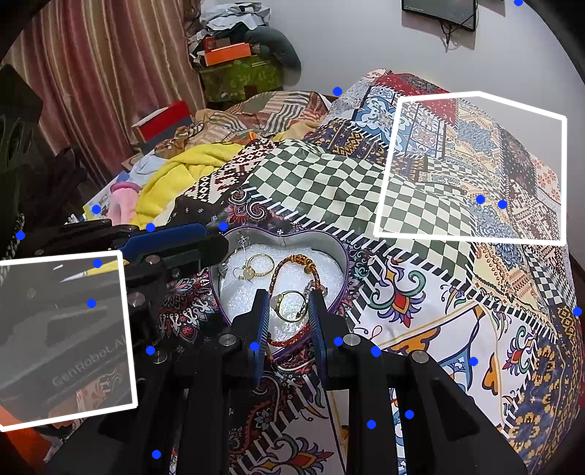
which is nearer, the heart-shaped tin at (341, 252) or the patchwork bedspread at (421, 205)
heart-shaped tin
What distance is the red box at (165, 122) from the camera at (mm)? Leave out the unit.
844
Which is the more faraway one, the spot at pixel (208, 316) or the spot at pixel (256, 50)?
spot at pixel (256, 50)
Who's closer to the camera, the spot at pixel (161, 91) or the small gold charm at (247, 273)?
small gold charm at (247, 273)
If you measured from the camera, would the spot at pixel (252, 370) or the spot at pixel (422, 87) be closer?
spot at pixel (252, 370)
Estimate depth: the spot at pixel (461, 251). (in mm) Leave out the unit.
156
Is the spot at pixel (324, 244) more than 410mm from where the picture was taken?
No
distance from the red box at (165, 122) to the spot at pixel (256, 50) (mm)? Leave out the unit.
767
